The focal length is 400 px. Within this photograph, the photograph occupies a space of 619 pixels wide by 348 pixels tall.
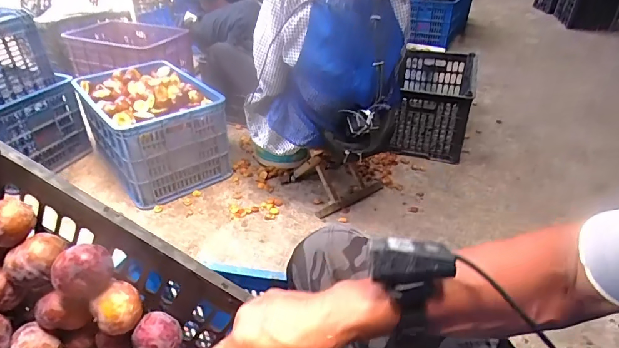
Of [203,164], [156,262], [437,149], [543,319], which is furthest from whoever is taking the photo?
[437,149]

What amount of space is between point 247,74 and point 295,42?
0.51 metres

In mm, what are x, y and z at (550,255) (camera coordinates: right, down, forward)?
(214, 72, 351)

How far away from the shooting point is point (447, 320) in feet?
1.15

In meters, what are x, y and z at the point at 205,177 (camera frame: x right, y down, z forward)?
(-0.383, 0.013, 1.458)

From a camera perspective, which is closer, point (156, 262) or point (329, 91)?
point (156, 262)

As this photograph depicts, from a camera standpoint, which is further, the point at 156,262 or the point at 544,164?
the point at 544,164

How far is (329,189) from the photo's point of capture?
1348 millimetres

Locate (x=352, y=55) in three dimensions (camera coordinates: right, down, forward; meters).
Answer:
(0.118, -0.322, 1.074)

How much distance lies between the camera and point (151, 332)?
48.4cm

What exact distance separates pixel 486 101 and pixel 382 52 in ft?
4.28

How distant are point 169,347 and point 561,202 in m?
1.38

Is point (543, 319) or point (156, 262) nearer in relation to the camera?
point (543, 319)

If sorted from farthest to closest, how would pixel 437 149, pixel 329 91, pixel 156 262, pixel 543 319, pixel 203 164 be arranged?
pixel 437 149, pixel 203 164, pixel 329 91, pixel 156 262, pixel 543 319

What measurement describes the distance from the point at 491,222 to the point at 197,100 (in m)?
1.06

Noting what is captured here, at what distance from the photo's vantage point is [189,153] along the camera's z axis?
54.27 inches

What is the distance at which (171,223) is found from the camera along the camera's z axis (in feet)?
4.22

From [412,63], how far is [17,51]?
165.9cm

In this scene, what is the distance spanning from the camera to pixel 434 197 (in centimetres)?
139.9

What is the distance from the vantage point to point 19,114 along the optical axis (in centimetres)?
137.6

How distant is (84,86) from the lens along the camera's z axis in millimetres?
1446

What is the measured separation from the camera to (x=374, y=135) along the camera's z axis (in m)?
1.17

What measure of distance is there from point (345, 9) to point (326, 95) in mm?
221
